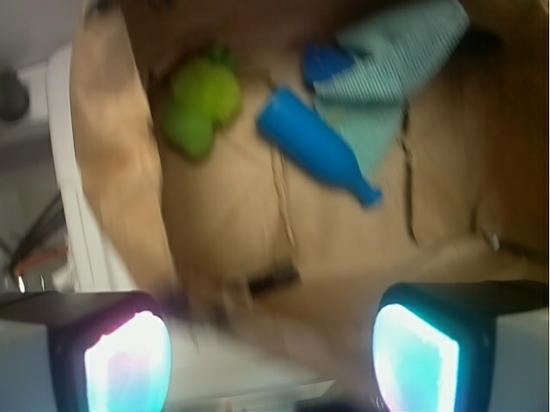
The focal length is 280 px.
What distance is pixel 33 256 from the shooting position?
0.219 m

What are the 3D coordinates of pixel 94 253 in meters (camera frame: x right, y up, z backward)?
(-0.114, -0.030, -0.188)

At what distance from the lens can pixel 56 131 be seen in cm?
18.4

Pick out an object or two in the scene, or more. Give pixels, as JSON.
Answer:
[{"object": "plush toy", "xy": [198, 103]}, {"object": "blue bottle", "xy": [314, 146]}]

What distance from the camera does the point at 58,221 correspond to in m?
0.219

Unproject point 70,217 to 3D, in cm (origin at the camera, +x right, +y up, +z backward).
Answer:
(-13.0, -0.5, -18.7)

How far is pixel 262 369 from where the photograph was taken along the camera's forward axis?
0.629ft

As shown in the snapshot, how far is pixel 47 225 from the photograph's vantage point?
0.219 metres

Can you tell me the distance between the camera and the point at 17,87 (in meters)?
0.186

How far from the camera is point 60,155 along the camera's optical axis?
18.5 cm

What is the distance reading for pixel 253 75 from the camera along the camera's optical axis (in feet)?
0.680
